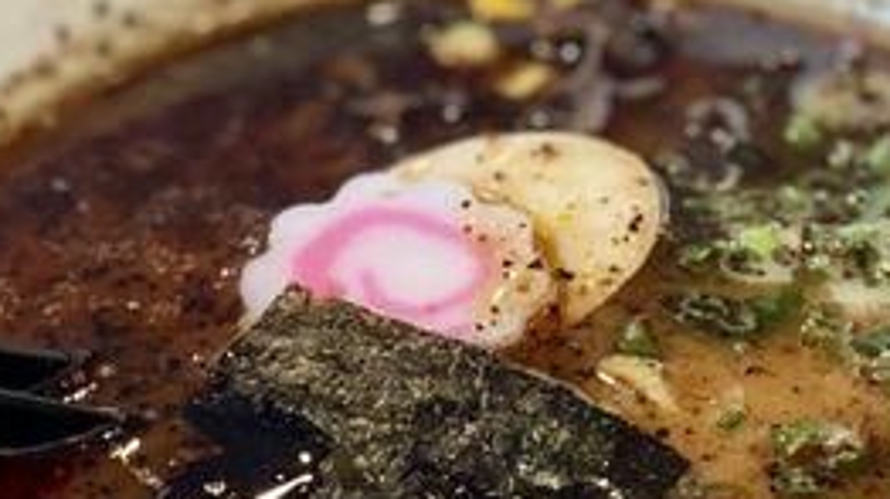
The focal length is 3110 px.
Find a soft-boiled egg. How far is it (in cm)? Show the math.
Position in the image: (562, 205)
Edges: (446, 144), (653, 249)
Span in the image = sqrt((653 - 446)^2 + (249 - 144)^2) = 232 px
Actual span ≈ 3.3 cm
Distance = focal length * actual span / span in the image = 3110 * 3.3 / 232 = 44.2 cm
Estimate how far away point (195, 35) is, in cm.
48.4
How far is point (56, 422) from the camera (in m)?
0.397
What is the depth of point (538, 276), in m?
0.422
